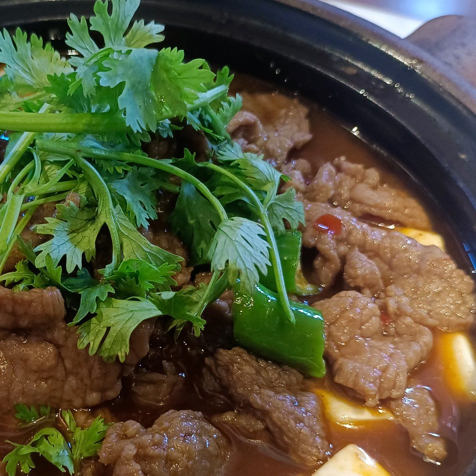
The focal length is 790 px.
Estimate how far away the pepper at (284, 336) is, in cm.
23.5
